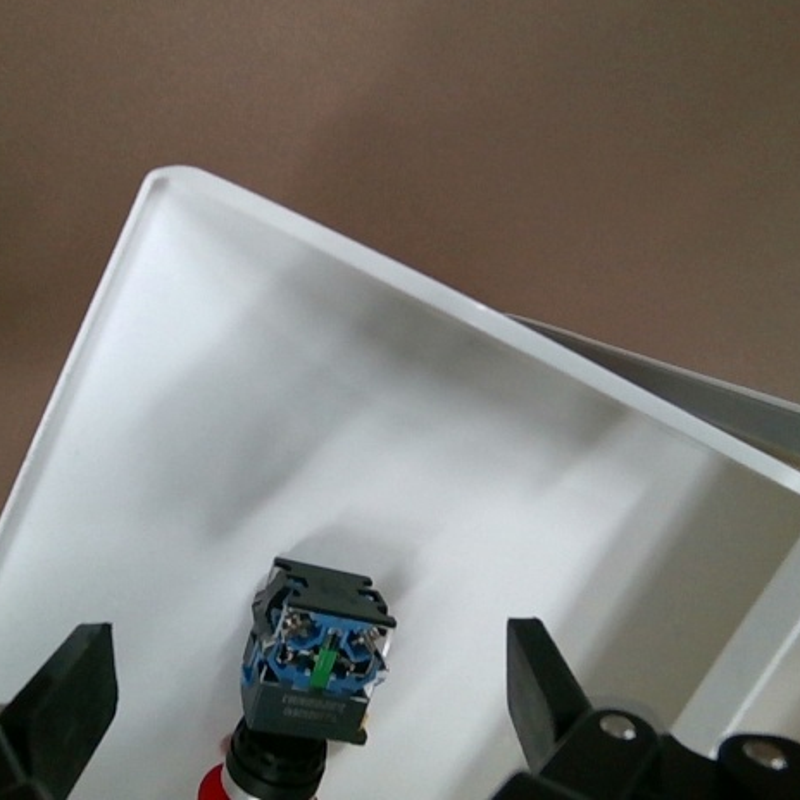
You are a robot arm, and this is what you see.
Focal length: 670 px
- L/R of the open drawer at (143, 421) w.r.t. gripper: Left.
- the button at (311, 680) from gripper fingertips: 36 millimetres.
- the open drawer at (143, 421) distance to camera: 186 millimetres.
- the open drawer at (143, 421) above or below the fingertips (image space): Above.
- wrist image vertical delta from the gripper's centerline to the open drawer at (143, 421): Up: 48 millimetres.
